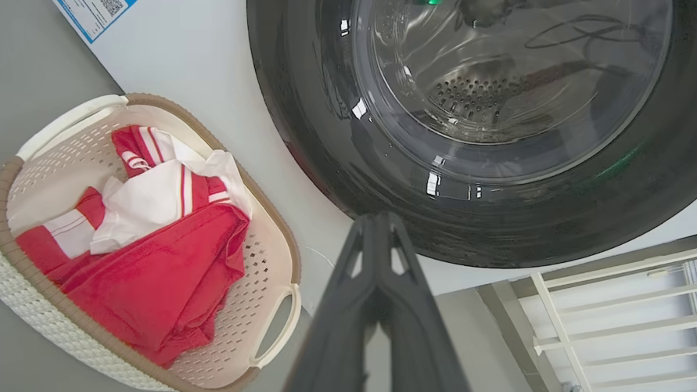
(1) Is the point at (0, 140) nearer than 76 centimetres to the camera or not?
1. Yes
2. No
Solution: 1
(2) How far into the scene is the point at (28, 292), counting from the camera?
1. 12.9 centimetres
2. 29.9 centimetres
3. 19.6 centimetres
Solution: 2
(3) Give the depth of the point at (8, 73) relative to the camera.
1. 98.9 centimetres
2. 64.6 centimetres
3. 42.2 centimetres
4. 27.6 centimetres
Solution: 3
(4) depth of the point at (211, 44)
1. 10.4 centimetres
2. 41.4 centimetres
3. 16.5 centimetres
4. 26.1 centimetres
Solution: 2
